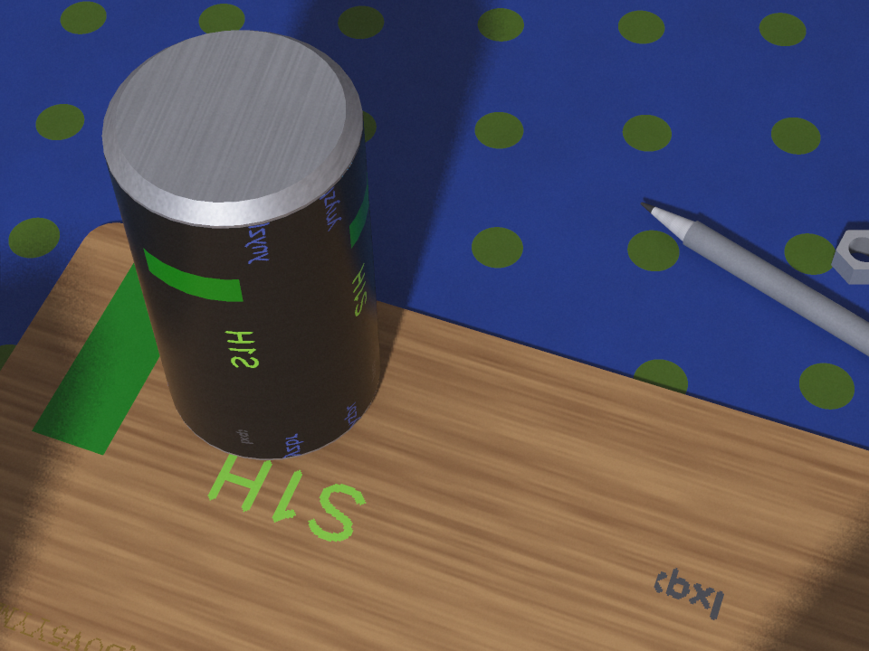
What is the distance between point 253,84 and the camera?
1.332ft

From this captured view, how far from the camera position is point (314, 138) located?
395 millimetres

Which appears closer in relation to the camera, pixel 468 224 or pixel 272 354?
pixel 272 354

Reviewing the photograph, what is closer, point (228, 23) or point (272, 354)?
point (272, 354)

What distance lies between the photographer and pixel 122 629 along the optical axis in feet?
1.486

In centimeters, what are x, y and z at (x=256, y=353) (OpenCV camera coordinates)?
(-4.8, 0.8, 43.2)

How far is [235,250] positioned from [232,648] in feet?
0.404

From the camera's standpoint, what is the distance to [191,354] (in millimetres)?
440

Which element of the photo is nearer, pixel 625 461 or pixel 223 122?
pixel 223 122

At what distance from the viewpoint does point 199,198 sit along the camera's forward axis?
385mm

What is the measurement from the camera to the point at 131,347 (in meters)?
0.508

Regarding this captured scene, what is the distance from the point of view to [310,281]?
41.4cm

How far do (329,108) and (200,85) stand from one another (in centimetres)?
3.4

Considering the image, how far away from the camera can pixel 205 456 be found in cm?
48.5

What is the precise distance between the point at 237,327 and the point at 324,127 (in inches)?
2.38

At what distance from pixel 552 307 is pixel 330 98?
0.464 ft

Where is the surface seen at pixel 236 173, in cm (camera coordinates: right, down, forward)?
(-4.8, -3.7, 38.9)
